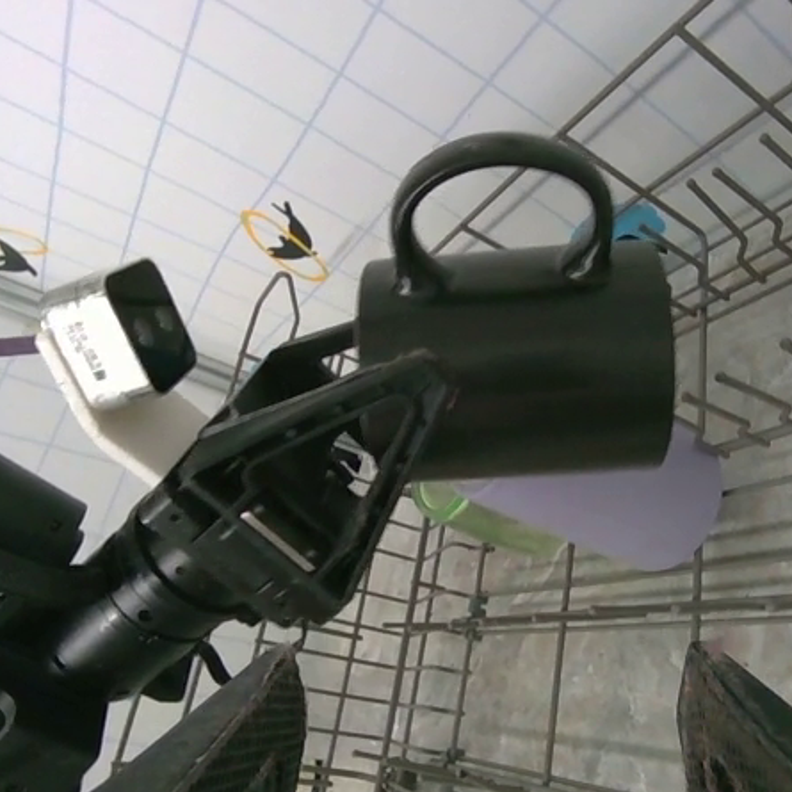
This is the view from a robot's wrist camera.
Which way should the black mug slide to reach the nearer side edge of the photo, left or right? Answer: Right.
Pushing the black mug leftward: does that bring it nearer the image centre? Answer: Yes.
